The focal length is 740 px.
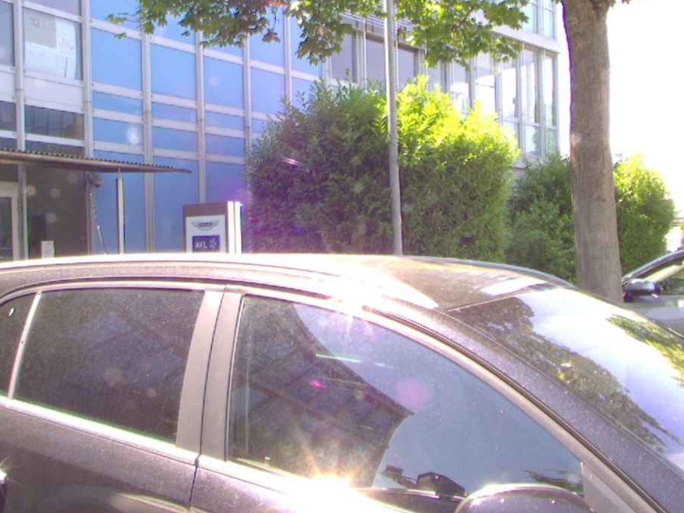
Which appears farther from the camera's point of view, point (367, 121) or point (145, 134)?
point (145, 134)

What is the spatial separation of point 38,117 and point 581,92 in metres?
9.20

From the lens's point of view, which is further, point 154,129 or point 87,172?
point 154,129

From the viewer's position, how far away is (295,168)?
11921 millimetres

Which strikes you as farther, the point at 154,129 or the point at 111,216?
the point at 154,129

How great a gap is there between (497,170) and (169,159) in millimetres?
5571

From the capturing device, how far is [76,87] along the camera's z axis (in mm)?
11146

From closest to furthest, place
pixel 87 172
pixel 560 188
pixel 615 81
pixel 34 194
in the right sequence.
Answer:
pixel 615 81 < pixel 87 172 < pixel 34 194 < pixel 560 188

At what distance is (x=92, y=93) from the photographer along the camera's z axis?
37.1 feet

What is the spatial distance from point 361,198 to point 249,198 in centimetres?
416

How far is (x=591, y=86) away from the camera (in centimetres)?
525

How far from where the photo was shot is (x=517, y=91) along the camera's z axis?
73.0ft

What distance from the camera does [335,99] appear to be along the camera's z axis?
11624 mm

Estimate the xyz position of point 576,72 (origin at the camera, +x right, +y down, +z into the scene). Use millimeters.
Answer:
(1640, -1245, 5303)

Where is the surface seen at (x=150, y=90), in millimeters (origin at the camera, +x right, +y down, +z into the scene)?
(-3253, -2709, 12314)

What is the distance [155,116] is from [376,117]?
392 centimetres

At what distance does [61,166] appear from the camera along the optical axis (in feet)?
35.0

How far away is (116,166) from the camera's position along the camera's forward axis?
9681mm

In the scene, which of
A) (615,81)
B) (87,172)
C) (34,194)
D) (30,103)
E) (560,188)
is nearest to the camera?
(615,81)

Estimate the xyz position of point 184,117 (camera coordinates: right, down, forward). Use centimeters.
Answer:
(-281, -237, 1296)

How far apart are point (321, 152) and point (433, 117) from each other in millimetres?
1866

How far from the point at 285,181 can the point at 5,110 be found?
14.2 feet

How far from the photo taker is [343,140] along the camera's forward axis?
11.0m
